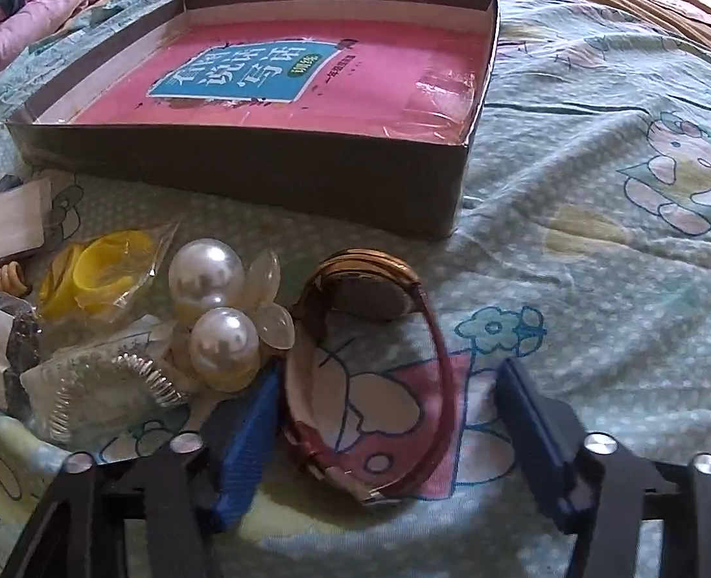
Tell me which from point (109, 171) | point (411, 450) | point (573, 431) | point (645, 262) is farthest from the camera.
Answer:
point (109, 171)

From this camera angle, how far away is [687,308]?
0.114 meters

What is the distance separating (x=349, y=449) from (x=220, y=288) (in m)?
0.058

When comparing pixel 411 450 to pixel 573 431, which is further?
pixel 411 450

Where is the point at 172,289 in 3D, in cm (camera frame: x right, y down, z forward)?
(-5.6, 0.1, 11.3)

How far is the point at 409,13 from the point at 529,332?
270 mm

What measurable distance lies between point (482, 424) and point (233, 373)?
72 mm

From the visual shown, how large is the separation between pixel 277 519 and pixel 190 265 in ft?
0.244

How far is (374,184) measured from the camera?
13.1 centimetres

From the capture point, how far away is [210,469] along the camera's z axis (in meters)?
0.074

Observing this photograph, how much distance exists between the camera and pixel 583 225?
5.51 inches

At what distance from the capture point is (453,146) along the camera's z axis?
0.110 m

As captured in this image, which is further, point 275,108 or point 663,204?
point 275,108

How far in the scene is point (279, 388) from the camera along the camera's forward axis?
10.8 cm

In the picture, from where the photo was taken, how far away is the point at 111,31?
38.1 centimetres

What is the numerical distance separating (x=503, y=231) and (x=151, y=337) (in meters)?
0.129

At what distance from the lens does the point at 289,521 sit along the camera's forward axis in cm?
8.9

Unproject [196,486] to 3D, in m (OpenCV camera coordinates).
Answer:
(-0.033, 0.040, 0.070)

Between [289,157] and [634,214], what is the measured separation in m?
0.144

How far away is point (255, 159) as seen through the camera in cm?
13.7

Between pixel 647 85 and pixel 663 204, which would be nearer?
pixel 663 204

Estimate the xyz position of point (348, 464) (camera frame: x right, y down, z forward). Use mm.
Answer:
(-3, 49, 104)

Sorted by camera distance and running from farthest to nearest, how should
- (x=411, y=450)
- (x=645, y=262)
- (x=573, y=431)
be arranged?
(x=645, y=262) → (x=411, y=450) → (x=573, y=431)
